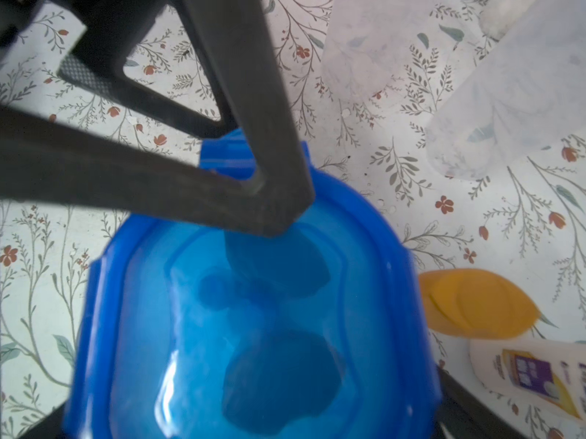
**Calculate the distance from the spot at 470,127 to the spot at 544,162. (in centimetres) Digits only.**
13.1

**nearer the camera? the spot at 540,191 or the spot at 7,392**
spot at 7,392

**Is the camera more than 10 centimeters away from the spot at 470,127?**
yes

